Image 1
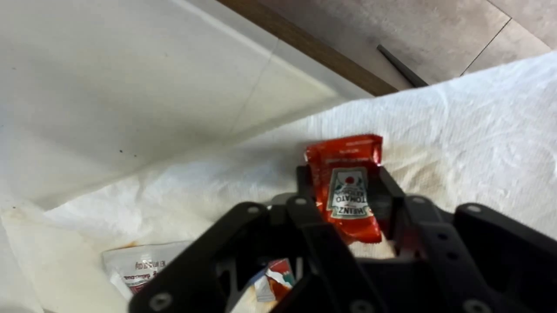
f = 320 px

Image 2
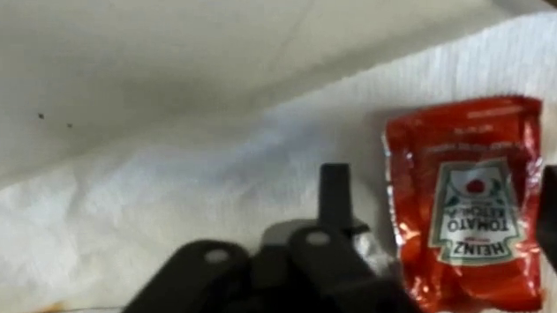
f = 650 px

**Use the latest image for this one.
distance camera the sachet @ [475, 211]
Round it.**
16 centimetres

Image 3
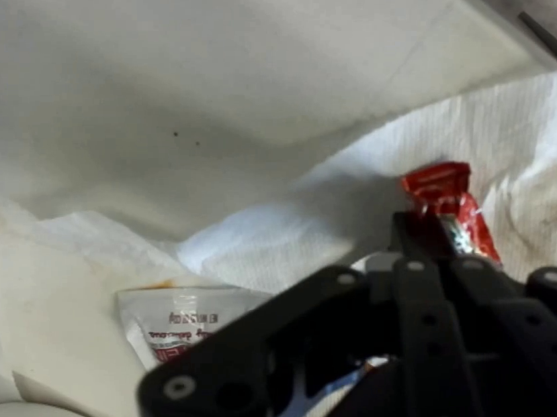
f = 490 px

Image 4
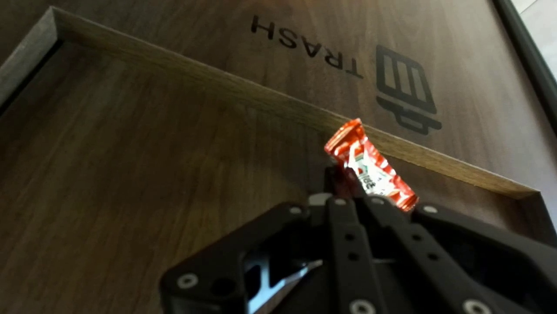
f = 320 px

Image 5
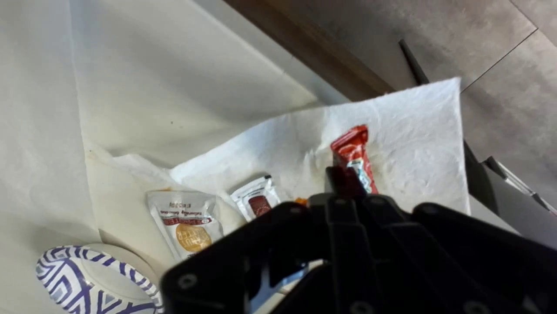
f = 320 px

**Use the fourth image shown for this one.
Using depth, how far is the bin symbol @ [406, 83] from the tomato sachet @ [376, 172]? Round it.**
12 centimetres

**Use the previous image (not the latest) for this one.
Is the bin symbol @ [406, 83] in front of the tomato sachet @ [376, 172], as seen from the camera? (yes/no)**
No

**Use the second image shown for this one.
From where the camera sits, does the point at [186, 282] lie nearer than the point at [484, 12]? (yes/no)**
Yes

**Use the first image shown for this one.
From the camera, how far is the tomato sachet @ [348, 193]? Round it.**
17 centimetres

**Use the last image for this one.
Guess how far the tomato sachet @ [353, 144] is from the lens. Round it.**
16 centimetres

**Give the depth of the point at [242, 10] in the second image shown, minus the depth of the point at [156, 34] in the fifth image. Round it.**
-6 centimetres

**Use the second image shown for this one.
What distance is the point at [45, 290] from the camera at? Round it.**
21 centimetres

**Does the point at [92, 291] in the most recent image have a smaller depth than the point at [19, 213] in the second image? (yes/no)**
No

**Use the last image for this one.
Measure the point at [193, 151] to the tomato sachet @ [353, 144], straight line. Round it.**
15 centimetres

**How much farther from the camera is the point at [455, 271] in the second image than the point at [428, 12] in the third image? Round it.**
3 centimetres

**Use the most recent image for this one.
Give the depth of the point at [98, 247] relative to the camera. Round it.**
32 centimetres

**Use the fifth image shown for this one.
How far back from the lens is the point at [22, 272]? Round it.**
42 centimetres

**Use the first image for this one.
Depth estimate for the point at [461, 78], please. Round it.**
14 centimetres

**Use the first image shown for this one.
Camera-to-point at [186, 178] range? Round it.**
18 centimetres

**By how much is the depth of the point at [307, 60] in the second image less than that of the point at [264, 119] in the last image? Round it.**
7 centimetres

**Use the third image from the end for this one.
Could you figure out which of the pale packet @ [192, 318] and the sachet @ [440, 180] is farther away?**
The pale packet

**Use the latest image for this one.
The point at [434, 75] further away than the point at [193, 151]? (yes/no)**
Yes

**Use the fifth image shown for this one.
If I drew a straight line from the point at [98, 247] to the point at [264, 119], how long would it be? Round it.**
23 centimetres

